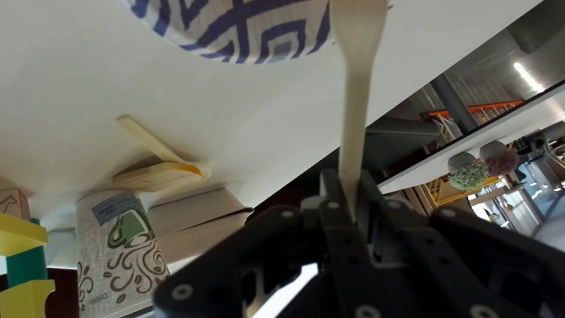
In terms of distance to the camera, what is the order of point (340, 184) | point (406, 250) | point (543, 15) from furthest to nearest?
point (543, 15) > point (340, 184) > point (406, 250)

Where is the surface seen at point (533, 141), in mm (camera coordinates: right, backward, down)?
(3466, -4511, -267)

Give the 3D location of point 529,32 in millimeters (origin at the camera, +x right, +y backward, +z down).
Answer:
(872, -1156, -456)

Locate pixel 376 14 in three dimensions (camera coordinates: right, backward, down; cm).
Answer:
(3.9, -13.9, -6.3)

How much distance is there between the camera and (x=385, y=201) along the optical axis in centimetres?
13.1

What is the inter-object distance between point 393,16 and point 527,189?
5905 mm

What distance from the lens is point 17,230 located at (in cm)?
22.9

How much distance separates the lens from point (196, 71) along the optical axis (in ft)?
0.694

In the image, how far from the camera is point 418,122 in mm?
1817

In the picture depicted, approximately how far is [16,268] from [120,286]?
9.9 centimetres

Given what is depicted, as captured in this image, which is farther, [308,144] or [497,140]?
[497,140]

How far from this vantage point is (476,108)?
11.406ft

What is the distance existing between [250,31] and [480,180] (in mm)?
1159

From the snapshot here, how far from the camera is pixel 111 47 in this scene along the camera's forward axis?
6.65 inches

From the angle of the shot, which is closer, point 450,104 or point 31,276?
point 31,276

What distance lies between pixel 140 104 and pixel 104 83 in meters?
0.032

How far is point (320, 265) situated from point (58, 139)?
20.3cm

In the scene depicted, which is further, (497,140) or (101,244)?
(497,140)

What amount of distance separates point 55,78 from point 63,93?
13mm

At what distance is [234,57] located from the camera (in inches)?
5.95

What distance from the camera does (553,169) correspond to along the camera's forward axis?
486.4cm

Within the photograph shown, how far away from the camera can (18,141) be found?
0.208 m

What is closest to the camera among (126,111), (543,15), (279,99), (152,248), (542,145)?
(126,111)
